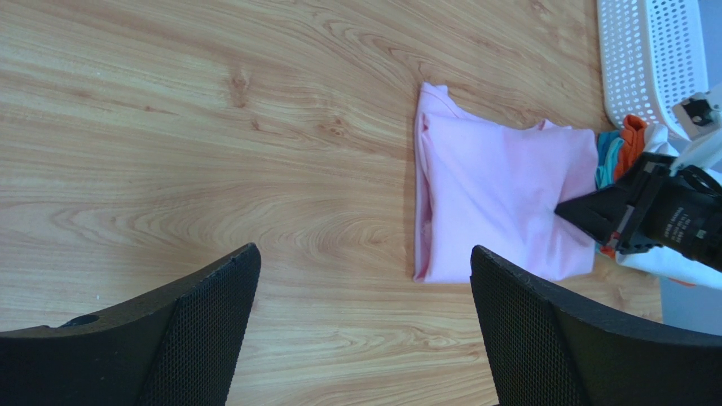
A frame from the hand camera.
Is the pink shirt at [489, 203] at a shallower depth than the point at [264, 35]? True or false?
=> False.
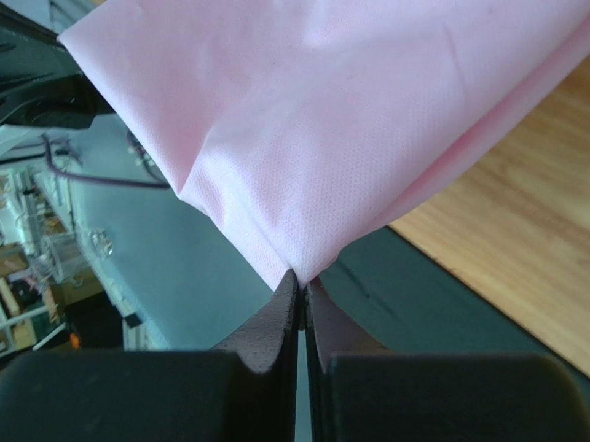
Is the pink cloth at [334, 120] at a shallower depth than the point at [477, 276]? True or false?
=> True.
